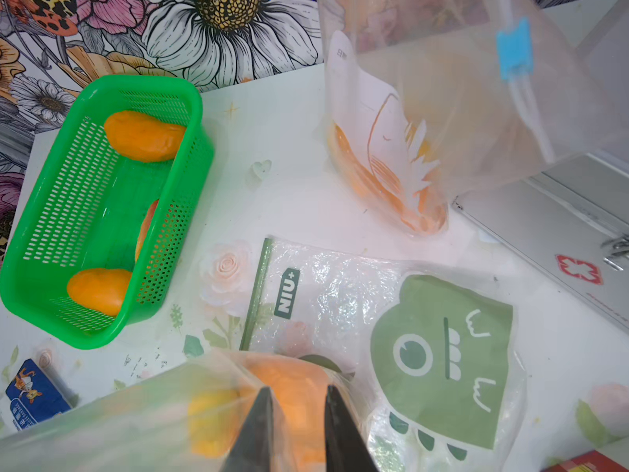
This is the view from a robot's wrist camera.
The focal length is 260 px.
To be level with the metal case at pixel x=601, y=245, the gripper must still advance 0.133 m.
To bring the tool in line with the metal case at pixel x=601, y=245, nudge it right.
